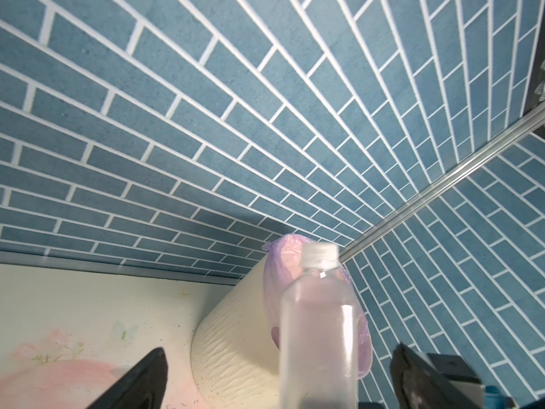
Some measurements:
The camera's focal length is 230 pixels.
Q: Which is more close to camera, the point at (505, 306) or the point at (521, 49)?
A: The point at (521, 49)
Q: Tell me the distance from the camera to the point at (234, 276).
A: 72.8 cm
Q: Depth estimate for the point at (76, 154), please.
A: 32.8 cm
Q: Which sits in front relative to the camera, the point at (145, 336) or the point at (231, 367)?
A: The point at (231, 367)
